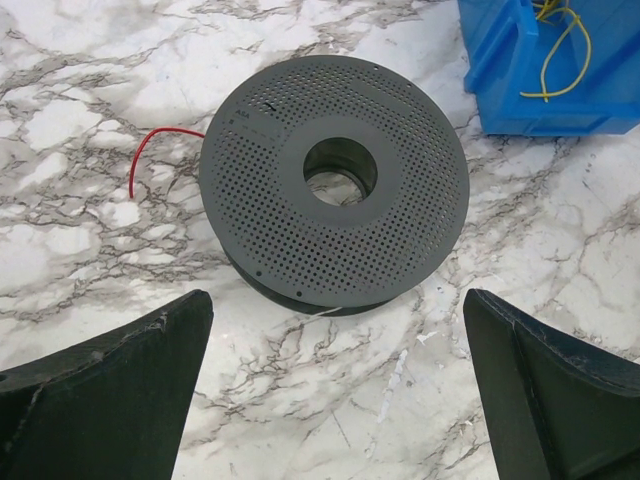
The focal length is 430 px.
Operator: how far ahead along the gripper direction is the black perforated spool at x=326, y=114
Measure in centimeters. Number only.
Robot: 20.5
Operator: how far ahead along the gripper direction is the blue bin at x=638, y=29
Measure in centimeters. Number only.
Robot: 31.7
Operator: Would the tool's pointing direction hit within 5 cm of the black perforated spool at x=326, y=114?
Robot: nope
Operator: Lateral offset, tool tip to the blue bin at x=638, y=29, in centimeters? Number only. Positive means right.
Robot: 26.2
